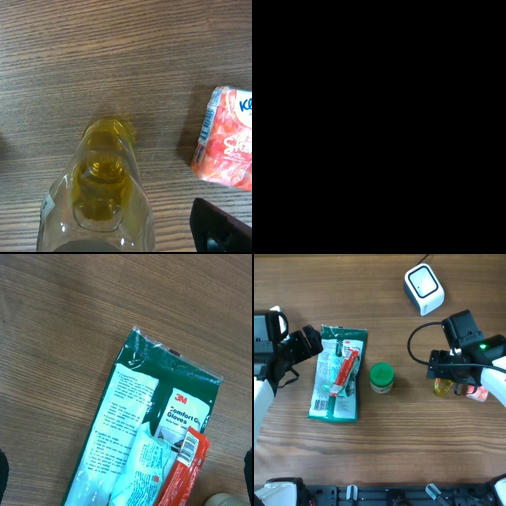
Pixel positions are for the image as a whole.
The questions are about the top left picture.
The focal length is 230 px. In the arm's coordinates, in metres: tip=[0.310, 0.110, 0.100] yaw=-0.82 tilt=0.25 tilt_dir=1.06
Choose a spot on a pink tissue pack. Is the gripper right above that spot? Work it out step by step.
Pink tissue pack: pixel (247, 140)
Going straight down, the gripper lands at: (104, 141)
Gap right in the image: about 0.106 m
Gap up in the image: about 0.011 m
Image right, in the arm's axes = (cos(yaw), sin(yaw)) = (cos(-0.82), sin(-0.82)) = (0.682, -0.731)
Image up, in the arm's axes = (-sin(yaw), cos(yaw)) = (0.731, 0.682)
Move = gap right * image right + gap up * image up = 0.106 * (0.682, -0.731) + 0.011 * (0.731, 0.682) = (0.080, -0.070) m
Target = tip + move = (0.310, 0.110) + (0.080, -0.070) = (0.390, 0.040) m
Distance to move = sqrt(0.080^2 + (-0.070)^2) = 0.106 m
Lined up (within 0.02 m)? 0.106 >= 0.02, so no
